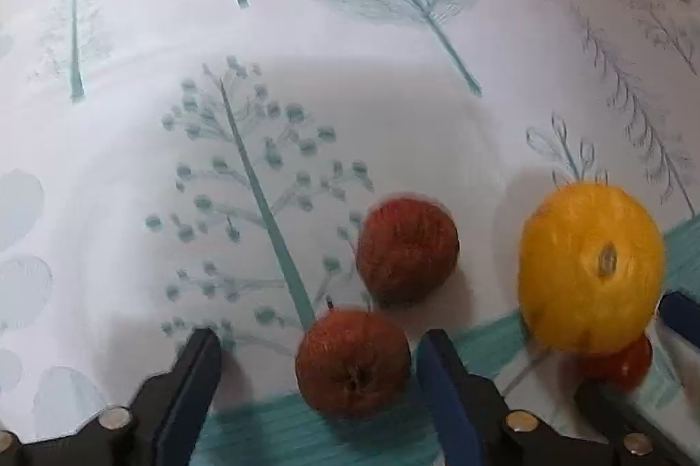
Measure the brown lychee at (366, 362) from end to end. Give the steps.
True size ≈ 3.0 cm
Edges: (295, 362), (410, 362)
Size in the image = 410 - 295 = 115 px
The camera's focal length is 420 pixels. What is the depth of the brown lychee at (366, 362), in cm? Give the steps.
Distance = focal length * true size / size in the image = 420 * 3.0 / 115 = 11.0 cm
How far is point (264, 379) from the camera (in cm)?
12.2
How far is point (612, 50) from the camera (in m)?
0.186
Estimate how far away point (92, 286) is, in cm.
12.7
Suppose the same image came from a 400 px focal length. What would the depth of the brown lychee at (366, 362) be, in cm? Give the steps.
Distance = focal length * true size / size in the image = 400 * 3.0 / 115 = 10.4 cm
